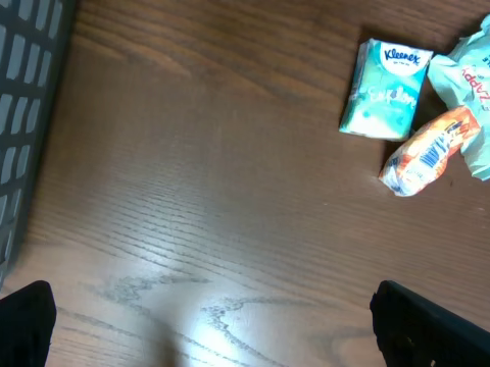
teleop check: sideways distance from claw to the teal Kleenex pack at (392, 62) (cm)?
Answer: Right: 14 centimeters.
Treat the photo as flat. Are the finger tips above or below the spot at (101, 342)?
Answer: Above.
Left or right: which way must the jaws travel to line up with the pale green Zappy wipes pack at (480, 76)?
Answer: Right.
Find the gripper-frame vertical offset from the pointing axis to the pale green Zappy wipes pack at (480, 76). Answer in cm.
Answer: Up: 4 centimeters.
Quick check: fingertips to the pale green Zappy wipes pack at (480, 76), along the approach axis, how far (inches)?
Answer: 8 inches.
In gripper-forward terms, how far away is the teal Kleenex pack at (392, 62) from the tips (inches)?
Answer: 8 inches.
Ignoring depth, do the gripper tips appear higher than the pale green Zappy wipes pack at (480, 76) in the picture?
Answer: No.
